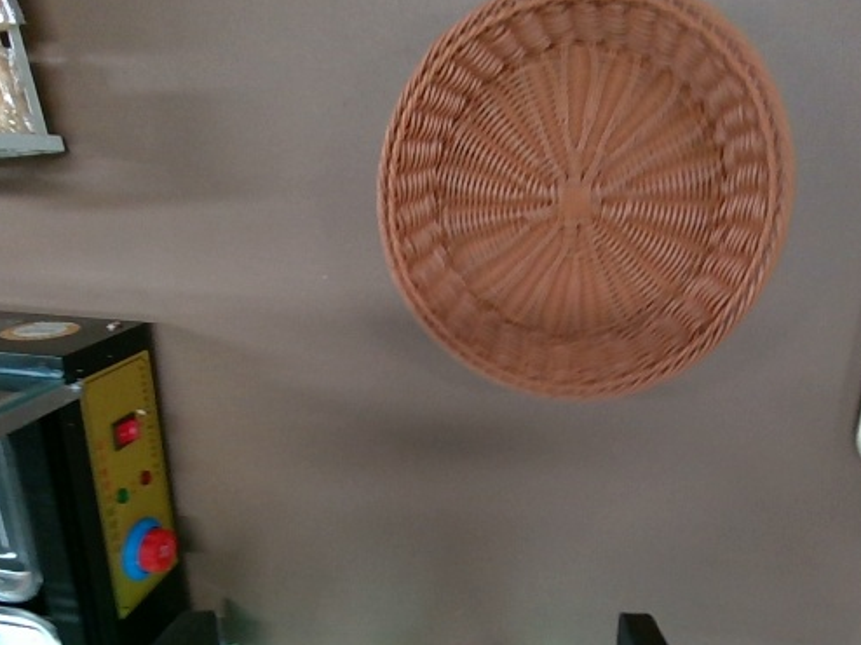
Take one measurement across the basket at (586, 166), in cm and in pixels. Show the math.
Physical size ≈ 28.8 cm
Edges: (380, 189), (792, 189)
Apparent size = 792 − 380 = 412 px
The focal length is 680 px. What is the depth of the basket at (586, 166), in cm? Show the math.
Distance from the camera = focal length × physical size / apparent size = 680 × 28.8 / 412 = 47.5 cm
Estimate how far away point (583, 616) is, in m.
0.669
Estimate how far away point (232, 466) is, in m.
0.665
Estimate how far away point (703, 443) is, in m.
0.589
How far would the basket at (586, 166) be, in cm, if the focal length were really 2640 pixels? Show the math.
Distance from the camera = focal length × physical size / apparent size = 2640 × 28.8 / 412 = 184.5 cm
